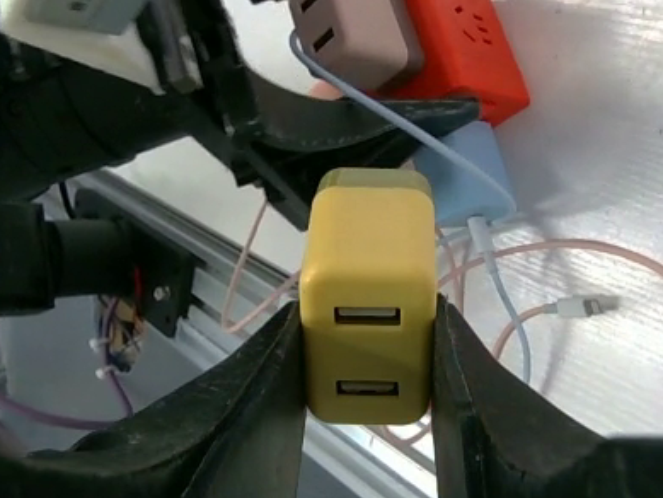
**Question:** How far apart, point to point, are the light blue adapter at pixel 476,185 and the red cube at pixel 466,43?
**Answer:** Around 6.0 centimeters.

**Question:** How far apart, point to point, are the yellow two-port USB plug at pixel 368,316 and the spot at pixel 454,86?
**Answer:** Around 16.2 centimeters.

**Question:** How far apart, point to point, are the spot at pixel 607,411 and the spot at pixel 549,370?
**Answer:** Around 3.1 centimeters.

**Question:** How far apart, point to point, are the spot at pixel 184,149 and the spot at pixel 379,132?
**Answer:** Around 31.7 centimeters.

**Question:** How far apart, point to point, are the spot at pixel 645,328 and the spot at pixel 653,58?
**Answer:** Around 11.1 centimeters.

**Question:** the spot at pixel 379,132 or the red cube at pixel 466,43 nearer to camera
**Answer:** The spot at pixel 379,132.

